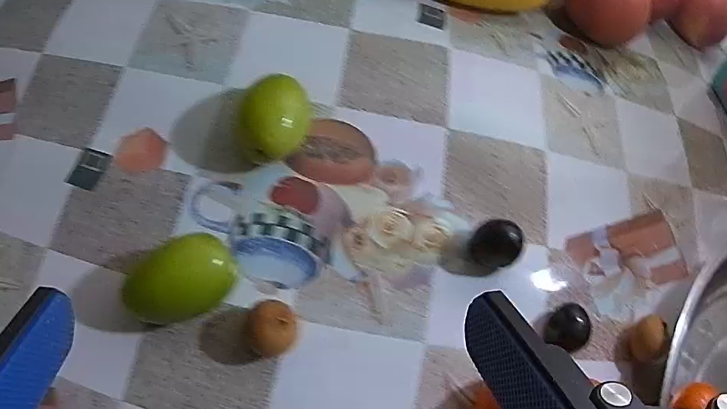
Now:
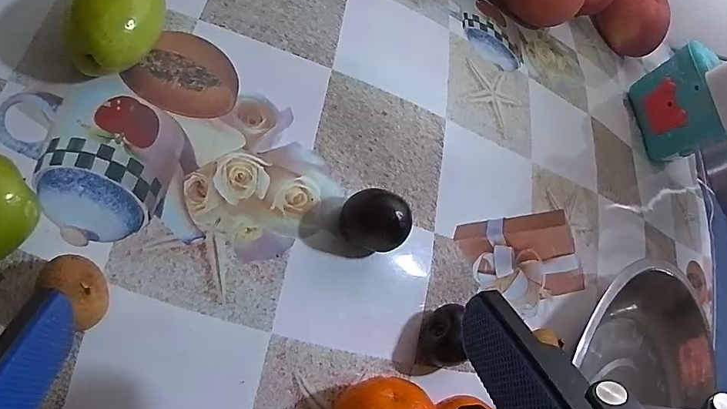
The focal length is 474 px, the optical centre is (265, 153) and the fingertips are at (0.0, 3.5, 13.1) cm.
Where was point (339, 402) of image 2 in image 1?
[481, 393]
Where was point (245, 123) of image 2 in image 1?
[385, 183]
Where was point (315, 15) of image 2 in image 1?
[426, 84]
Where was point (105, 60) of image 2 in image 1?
[272, 152]
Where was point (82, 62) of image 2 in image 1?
[253, 155]
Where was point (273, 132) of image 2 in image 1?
[408, 187]
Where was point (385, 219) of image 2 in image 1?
[504, 242]
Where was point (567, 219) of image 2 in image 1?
[664, 216]
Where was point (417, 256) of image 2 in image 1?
[535, 267]
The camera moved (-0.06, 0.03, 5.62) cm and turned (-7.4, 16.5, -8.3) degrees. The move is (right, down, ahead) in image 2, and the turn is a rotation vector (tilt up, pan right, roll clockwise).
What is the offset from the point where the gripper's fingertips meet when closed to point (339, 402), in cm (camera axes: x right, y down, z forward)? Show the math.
In image 1: (481, 393)
Lens distortion: too large to triangulate
Depth by eye: about 15.3 cm
Right of the camera: about 2.7 cm
Down from the camera: about 9.0 cm
Offset = (right, down, depth) - fingertips = (2.7, 9.0, 15.3) - (0.0, 3.5, 13.1) = (2.7, 5.5, 2.2) cm
Between the fingers? no
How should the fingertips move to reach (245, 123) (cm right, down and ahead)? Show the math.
In image 1: (385, 183)
Lens distortion: small
With the camera's turn undone = (385, 183) rotated by (7.4, -16.5, 8.3) degrees = (245, 128)
Disparity in y = 128 - 123 = 5 px, too small to triangulate
Depth by eye: about 20.1 cm
Right of the camera = (x - centre x) * depth / focal length = (245 - 265) * 20.1 / 474 = -0.8 cm
Down from the camera = (y - centre y) * depth / focal length = (123 - 153) * 20.1 / 474 = -1.3 cm
Offset = (right, down, depth) - fingertips = (-0.8, -1.3, 20.1) - (0.0, 3.5, 13.1) = (-0.8, -4.8, 7.0) cm
Between the fingers? no
